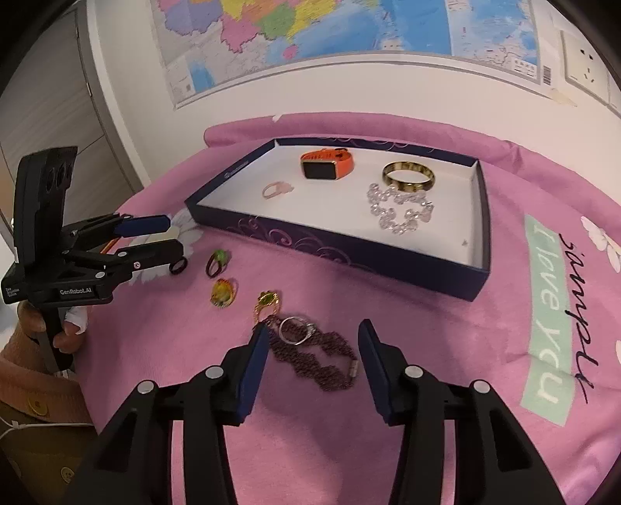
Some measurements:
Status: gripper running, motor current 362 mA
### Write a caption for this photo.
A gripper reaches toward jewelry on a pink cloth, near a shallow box holding more accessories.

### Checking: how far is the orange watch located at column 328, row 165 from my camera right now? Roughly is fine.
25 centimetres

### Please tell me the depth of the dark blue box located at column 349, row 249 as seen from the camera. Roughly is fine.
16 centimetres

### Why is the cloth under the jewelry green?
The cloth is actually pink, though it has a pale green printed strip.

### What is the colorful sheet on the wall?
It is a map with regions in different colors.

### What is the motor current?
362 mA

